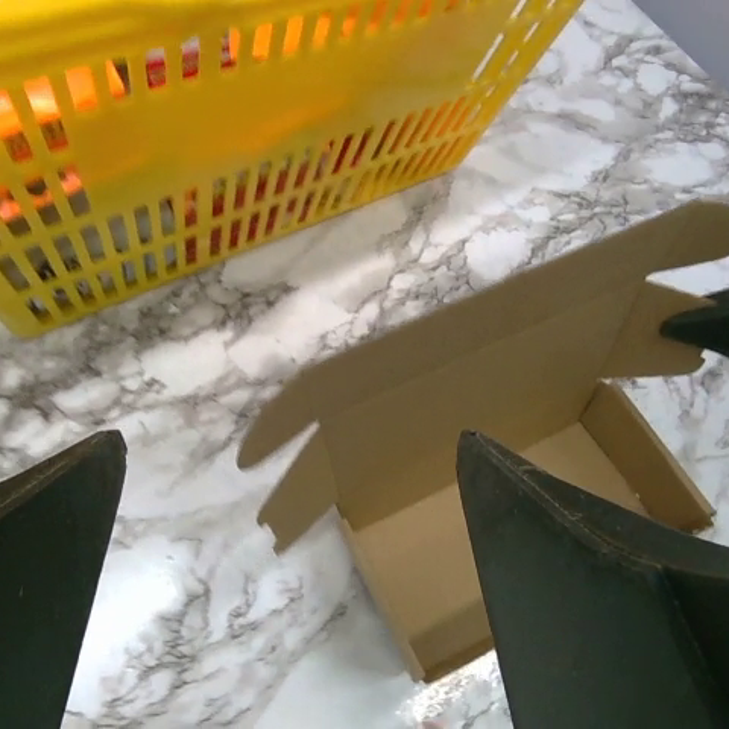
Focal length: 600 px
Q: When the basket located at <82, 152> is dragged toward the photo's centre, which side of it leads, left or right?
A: right
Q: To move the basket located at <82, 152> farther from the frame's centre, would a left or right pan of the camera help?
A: right
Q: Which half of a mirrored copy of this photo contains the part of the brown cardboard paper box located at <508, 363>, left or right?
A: left
